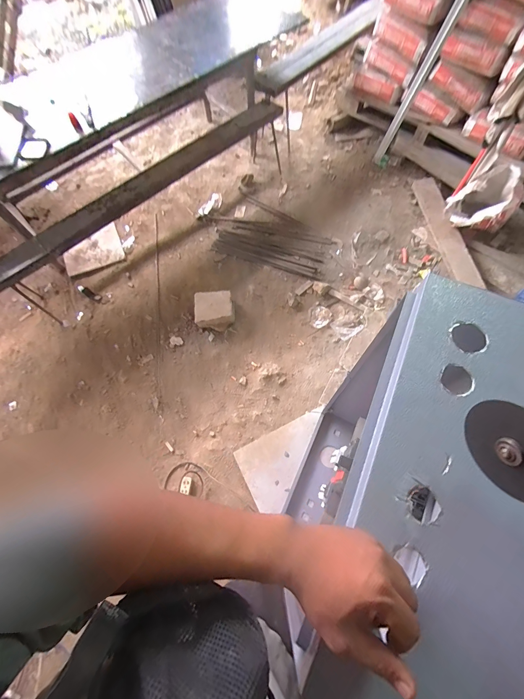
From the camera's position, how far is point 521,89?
1.346 meters

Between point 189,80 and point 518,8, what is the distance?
1.734 meters

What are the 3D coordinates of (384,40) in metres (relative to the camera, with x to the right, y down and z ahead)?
(0.779, -1.957, 1.949)

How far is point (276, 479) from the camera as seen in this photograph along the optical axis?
4.205ft

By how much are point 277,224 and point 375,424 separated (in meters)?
1.735

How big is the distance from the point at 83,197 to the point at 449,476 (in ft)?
8.274

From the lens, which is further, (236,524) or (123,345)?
(123,345)

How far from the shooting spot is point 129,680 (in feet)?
0.811

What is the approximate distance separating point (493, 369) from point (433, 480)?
0.603 ft

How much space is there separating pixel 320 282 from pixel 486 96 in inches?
59.16

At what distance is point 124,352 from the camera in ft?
5.081

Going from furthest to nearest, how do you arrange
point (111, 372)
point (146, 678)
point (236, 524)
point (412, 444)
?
point (111, 372)
point (412, 444)
point (236, 524)
point (146, 678)

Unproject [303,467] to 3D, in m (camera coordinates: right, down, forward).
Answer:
(0.175, 0.499, 1.303)

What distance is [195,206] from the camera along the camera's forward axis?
2096mm

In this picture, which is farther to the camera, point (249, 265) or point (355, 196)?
point (355, 196)

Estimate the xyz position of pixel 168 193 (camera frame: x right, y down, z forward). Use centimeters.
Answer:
(-63.7, -106.2, 208.6)

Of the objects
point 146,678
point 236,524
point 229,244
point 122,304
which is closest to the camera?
point 146,678

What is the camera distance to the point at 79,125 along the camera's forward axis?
1594mm

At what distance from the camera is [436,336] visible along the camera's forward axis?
1.461 feet

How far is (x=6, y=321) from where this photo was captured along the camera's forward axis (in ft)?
5.476

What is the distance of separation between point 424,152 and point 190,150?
1.519m

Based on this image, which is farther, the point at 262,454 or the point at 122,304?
the point at 122,304

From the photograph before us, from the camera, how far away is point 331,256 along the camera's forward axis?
1.779 m
